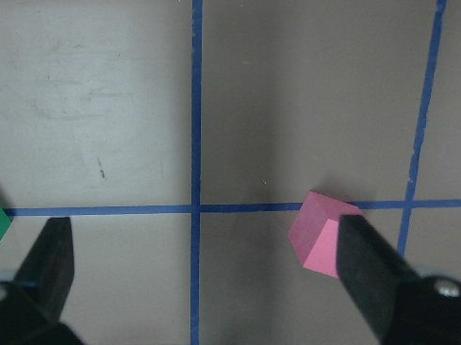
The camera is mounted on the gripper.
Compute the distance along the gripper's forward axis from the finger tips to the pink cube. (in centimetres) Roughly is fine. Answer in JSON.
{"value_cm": 27}

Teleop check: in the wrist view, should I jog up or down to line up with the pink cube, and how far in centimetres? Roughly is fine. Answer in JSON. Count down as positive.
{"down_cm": 13}

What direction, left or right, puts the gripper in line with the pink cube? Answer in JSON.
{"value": "right"}

